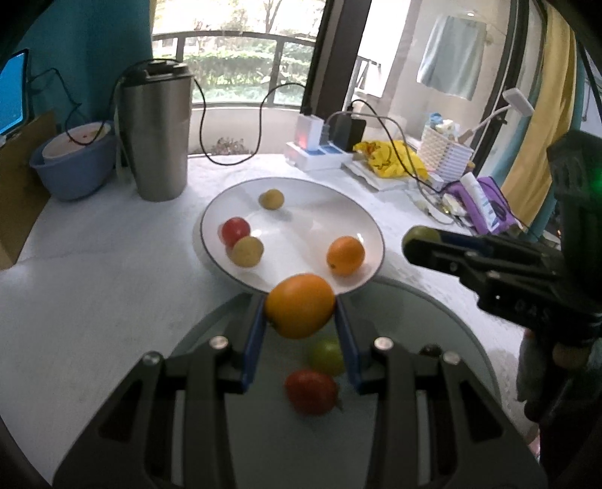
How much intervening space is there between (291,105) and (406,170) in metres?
1.931

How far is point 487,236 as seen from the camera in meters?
0.136

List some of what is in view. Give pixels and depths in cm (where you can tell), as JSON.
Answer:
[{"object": "steel tumbler", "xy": [154, 132], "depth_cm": 18.9}, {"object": "blue bowl", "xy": [72, 166]}, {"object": "white bowl", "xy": [211, 211], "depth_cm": 21.3}, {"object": "grey round mat", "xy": [433, 320], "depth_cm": 19.6}, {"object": "red fruit", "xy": [311, 391], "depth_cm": 11.6}, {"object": "green fruit", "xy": [326, 356], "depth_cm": 13.7}]

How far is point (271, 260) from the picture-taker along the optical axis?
21.3 centimetres

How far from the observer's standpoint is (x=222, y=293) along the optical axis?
184 mm

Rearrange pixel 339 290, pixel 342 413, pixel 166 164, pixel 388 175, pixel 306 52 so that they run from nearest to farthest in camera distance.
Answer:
pixel 342 413 → pixel 339 290 → pixel 166 164 → pixel 388 175 → pixel 306 52

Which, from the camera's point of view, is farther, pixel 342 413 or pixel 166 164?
pixel 166 164

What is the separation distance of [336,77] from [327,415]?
1.697ft

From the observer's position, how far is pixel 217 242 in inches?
7.63

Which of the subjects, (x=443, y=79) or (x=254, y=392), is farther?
(x=443, y=79)

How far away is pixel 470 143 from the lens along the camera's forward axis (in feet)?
2.545

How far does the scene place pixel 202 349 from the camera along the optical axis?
0.238 feet

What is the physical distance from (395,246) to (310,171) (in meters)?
0.190

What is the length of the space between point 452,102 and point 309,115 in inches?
61.37

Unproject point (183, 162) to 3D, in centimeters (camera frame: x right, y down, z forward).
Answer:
(-14.3, -9.9, 24.8)

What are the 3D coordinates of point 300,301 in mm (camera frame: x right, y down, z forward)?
(1, 27, 104)

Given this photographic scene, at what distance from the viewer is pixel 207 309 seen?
170 millimetres

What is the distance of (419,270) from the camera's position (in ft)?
0.810
